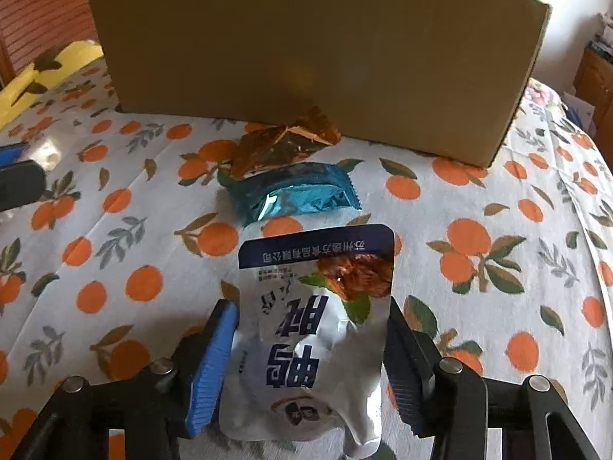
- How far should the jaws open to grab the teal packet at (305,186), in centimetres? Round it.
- 3 cm.
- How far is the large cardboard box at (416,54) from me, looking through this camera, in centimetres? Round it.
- 15 cm.
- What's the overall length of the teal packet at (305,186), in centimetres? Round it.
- 6 cm.
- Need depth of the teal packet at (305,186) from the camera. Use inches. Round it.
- 6 in.
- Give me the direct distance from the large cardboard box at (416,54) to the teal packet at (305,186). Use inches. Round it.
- 4 in.
